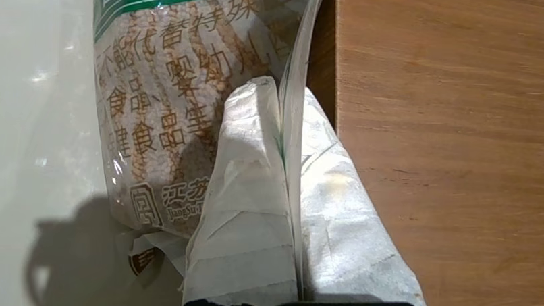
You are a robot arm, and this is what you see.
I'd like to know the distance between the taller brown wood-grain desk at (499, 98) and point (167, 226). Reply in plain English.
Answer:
Estimated: 13.0 centimetres.
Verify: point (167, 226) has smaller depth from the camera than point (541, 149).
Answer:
no
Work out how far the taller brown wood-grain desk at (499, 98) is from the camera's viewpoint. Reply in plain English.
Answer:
Maybe 13.8 centimetres.
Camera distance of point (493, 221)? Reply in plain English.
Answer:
Looks like 13.1 centimetres.
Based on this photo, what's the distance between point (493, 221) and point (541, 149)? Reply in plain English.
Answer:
approx 3.0 centimetres
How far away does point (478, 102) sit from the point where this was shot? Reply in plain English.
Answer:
13.6 centimetres or so.
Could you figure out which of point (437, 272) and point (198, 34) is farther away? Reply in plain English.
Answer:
point (198, 34)
